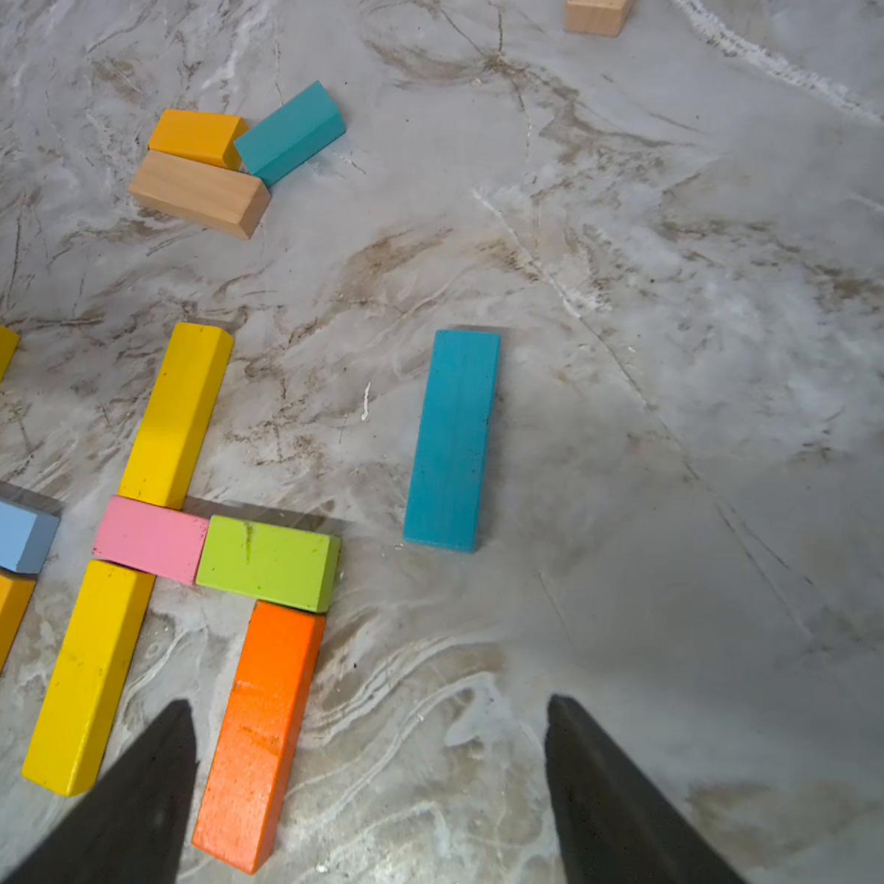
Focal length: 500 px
Estimate the physical length of the blue block located at 450,464 from the picture. Give it in cm. A rough figure will do.
9
For my lab report, what is the width of the blue block located at 450,464 in cm? A rough figure will do.
3
Length of the straight line joining the blue block located at 450,464 and the short orange block located at 242,804 in cm? A rough figure will do.
15
